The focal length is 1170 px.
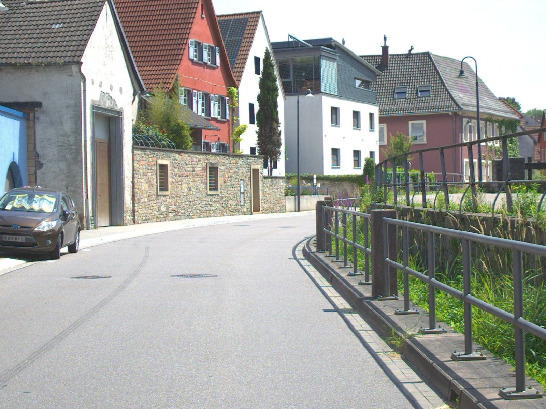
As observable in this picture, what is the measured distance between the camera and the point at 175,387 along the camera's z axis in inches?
354

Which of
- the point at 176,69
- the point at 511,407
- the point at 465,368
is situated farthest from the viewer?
the point at 176,69

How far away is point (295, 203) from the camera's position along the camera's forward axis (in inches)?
2428

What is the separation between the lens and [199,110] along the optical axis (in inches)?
1991

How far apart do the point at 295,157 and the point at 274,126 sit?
9651mm

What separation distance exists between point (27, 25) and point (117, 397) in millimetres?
33717

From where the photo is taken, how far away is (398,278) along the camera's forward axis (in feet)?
47.7

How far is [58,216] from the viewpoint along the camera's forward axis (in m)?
24.8

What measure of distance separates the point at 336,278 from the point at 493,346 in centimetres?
1017

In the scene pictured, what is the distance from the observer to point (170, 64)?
55.7 m

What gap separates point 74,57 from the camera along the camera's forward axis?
3843cm

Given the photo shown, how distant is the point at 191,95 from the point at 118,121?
7.93 m

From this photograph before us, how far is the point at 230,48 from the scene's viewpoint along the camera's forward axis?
2386 inches

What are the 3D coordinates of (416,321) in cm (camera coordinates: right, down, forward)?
(150, 122, 1229)

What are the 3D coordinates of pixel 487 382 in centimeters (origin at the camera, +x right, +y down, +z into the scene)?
(154, 127, 841)

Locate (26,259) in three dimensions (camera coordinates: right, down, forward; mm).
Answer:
(-5056, 1125, 24010)

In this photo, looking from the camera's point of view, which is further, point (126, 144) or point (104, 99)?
point (126, 144)

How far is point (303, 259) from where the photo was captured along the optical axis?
2525 cm

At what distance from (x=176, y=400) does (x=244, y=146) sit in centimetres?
5485

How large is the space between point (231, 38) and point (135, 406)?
5304 centimetres

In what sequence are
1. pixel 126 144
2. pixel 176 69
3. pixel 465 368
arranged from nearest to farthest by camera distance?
pixel 465 368
pixel 126 144
pixel 176 69

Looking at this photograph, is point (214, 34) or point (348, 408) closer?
point (348, 408)

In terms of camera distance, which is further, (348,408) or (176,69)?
(176,69)
